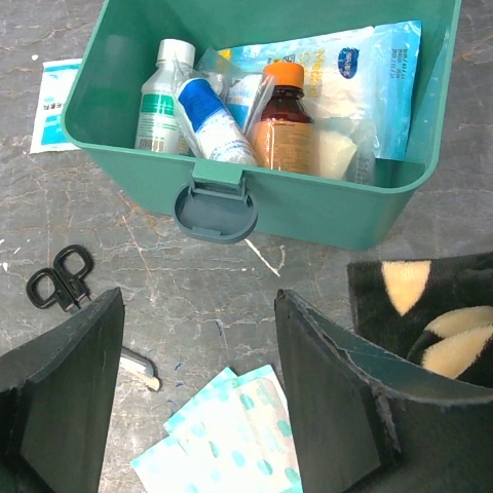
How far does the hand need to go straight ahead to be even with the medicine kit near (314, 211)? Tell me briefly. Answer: 0.107 meters more.
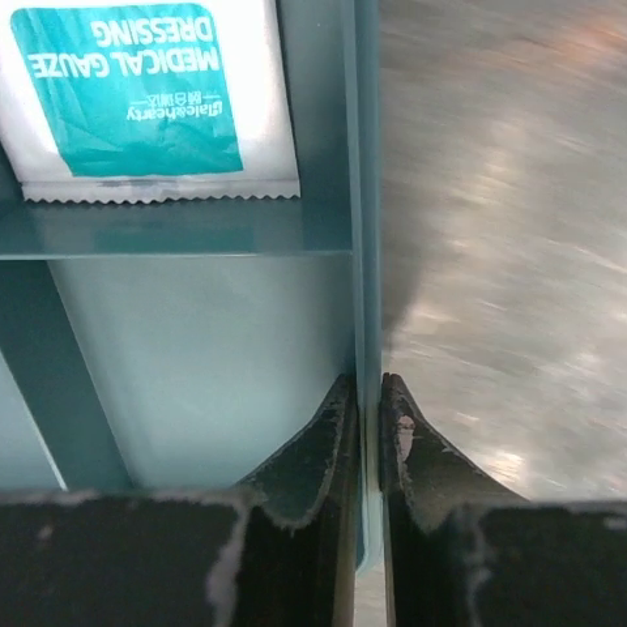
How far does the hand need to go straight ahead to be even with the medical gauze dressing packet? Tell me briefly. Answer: 0.026 meters more.
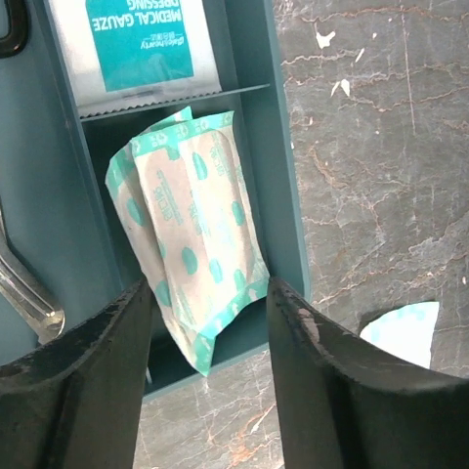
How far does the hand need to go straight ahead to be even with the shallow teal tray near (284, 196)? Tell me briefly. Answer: 0.045 meters more.
